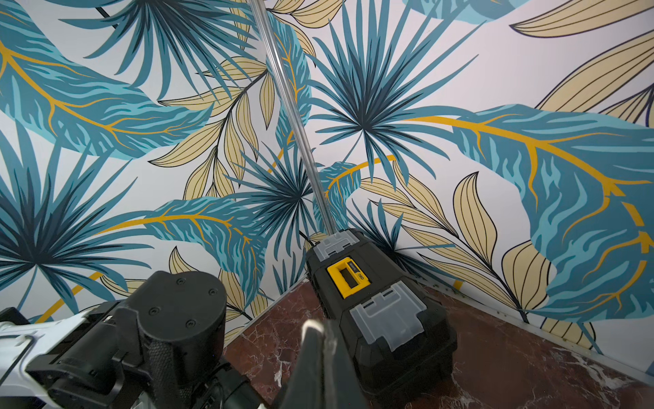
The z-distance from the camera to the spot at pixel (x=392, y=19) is 48 cm.
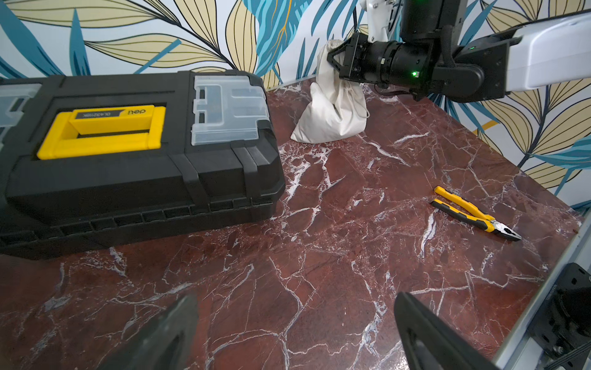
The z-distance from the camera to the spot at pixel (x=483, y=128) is 63 cm.
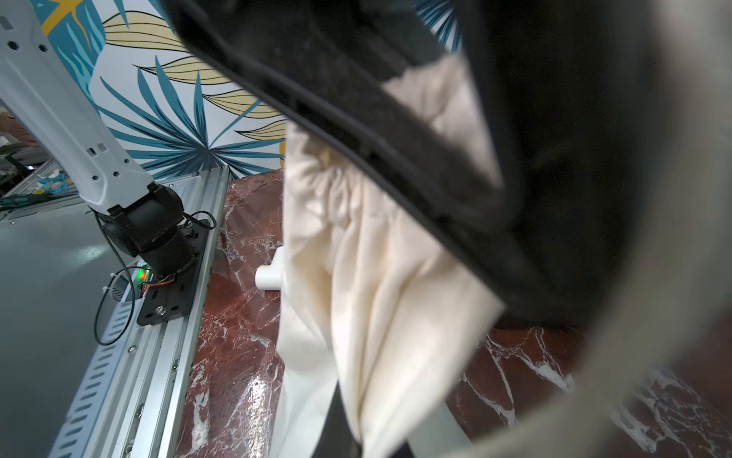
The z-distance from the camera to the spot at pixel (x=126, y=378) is 32 cm.
